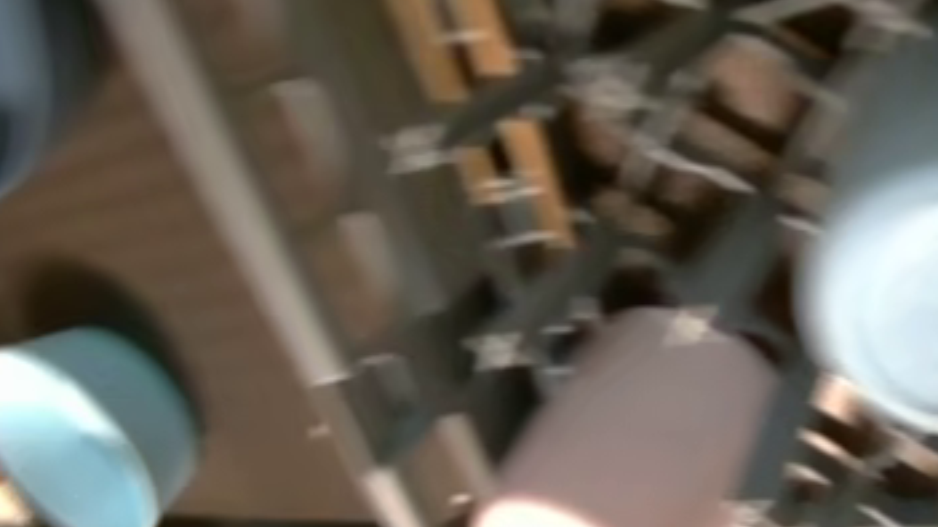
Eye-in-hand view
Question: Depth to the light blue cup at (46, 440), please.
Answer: 19in

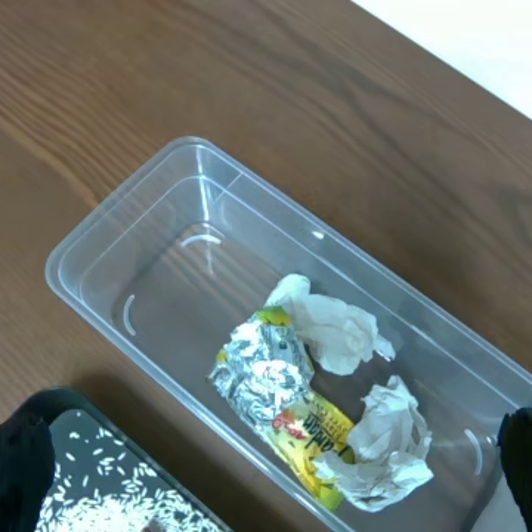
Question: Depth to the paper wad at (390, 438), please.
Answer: 12in

